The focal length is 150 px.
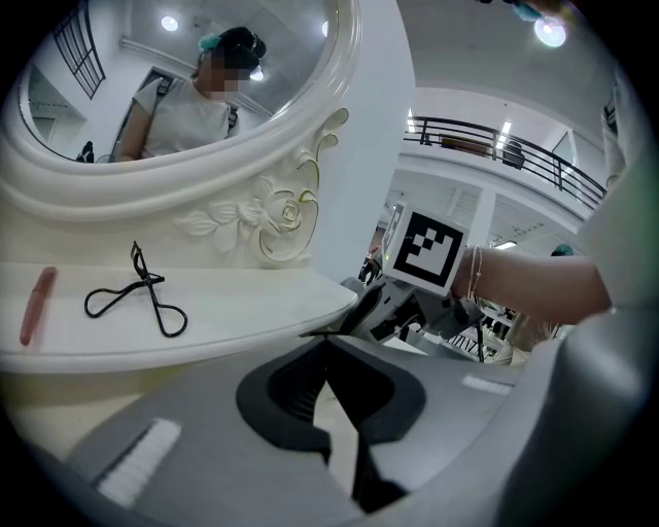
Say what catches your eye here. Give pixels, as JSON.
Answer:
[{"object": "mirror", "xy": [154, 82]}]

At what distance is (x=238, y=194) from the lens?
169 mm

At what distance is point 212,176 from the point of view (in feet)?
0.416

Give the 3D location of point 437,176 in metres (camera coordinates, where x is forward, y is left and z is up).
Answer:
(2.064, -1.809, 1.410)

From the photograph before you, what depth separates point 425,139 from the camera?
2.208m

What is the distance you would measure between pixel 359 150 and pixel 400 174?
294.5cm

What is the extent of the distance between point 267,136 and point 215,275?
0.180 m

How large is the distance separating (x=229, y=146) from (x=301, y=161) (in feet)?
0.354

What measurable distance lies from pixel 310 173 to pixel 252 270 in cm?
18.3

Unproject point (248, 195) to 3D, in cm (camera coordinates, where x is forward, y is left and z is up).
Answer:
(18.0, 10.2, 8.7)

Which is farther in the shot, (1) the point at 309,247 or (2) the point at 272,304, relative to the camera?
(1) the point at 309,247

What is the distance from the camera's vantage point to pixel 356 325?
183mm

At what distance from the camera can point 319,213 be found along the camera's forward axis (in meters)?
0.336

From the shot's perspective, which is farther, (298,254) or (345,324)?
(298,254)

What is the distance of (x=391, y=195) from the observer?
144.06 inches

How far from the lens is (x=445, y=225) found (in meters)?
0.115

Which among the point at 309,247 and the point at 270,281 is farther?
the point at 309,247

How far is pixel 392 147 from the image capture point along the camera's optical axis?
565mm
